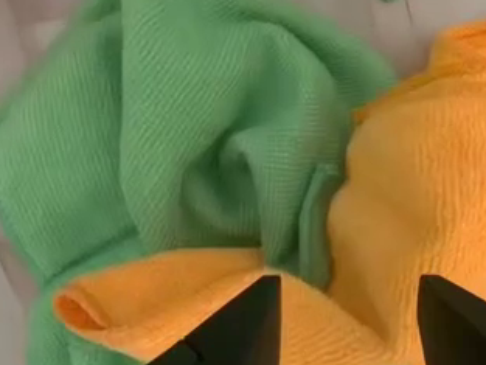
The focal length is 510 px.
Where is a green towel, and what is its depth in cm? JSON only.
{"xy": [174, 128], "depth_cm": 17.6}
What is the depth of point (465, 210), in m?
0.150
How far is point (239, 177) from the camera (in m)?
0.188
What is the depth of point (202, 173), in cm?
19.0
